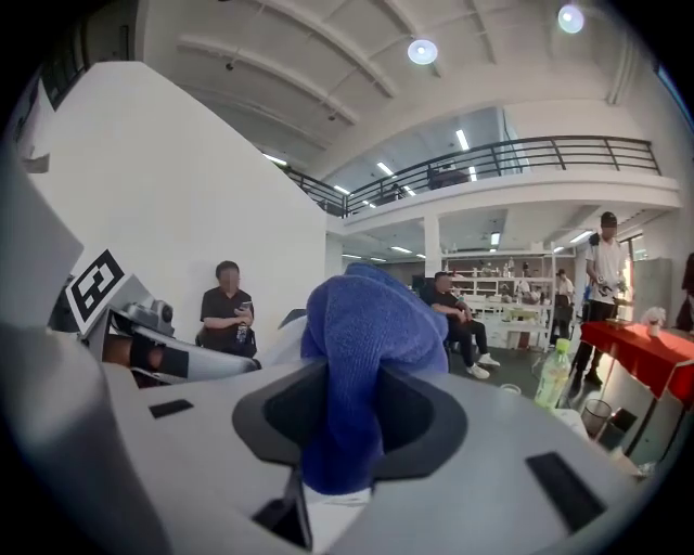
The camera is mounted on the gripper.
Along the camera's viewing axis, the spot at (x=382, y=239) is 5.415 meters out.
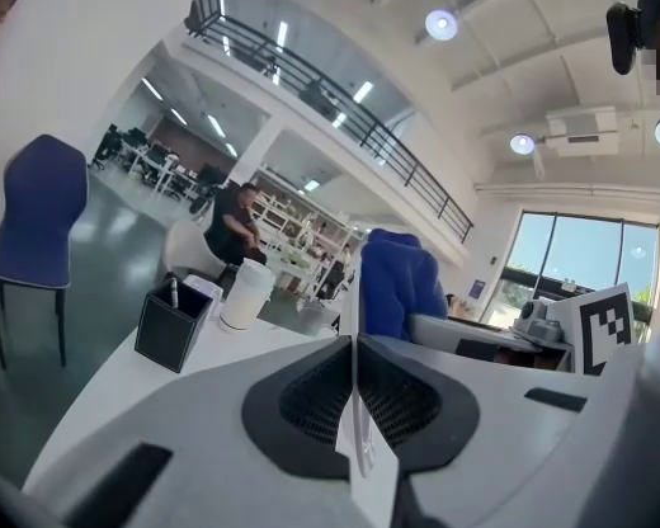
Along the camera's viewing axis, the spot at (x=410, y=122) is 3.450 meters out.
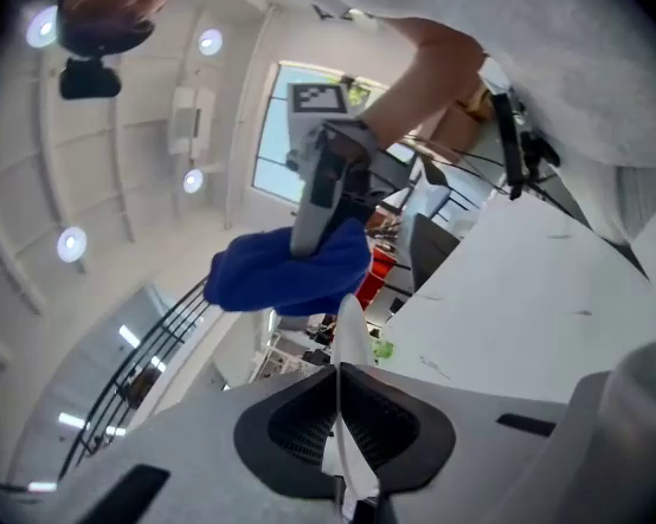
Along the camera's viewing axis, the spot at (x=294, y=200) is 5.253 meters out.
